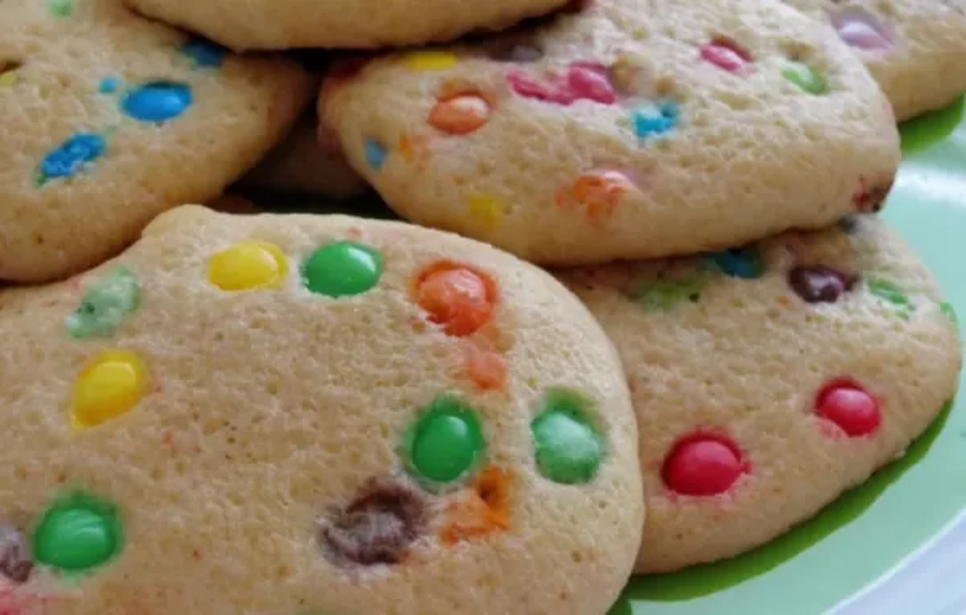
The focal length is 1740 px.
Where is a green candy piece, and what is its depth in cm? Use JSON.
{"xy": [567, 440], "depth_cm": 19.5}
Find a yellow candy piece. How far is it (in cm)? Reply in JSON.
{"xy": [108, 388], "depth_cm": 19.5}
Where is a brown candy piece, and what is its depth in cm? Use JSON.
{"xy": [375, 525], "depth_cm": 18.7}
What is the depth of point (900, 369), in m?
0.215
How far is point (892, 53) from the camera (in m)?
0.250
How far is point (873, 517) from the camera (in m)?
0.209
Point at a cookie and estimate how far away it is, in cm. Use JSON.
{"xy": [770, 377], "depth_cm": 21.1}
